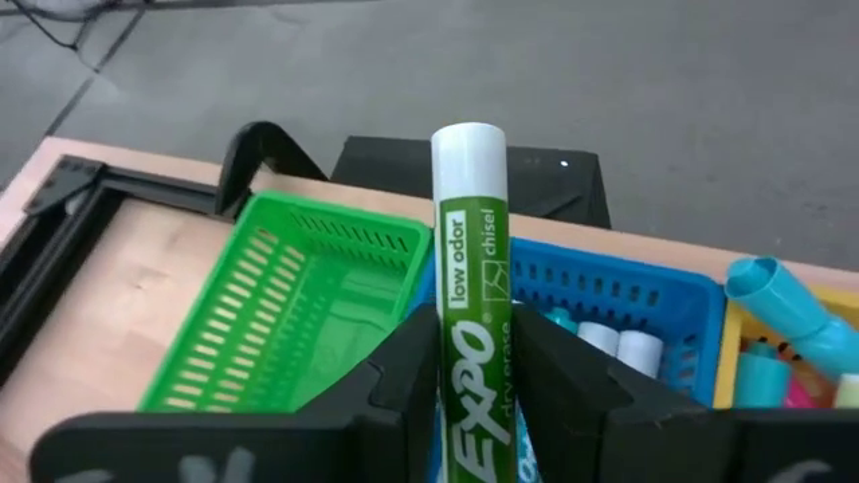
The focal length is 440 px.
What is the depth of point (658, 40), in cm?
132.4
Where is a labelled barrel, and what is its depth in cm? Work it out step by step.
Location: (473, 356)
Endpoints: (437, 304), (510, 301)
Apparent size = √((510 - 437)² + (304 - 301)²) = 73 px
Physical size ≈ 1.6 cm
Distance = focal length × physical size / apparent size = 440 × 1.6 / 73 = 9.6 cm
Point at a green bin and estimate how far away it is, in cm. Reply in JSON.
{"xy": [290, 315], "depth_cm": 26.7}
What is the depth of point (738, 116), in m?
1.147
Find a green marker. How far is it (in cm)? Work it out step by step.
Location: (469, 255)
Endpoints: (436, 304), (510, 301)
Apparent size = √((510 - 436)² + (304 - 301)²) = 74 px
Physical size ≈ 1.6 cm
Distance = focal length × physical size / apparent size = 440 × 1.6 / 74 = 9.5 cm
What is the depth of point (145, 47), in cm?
226.6
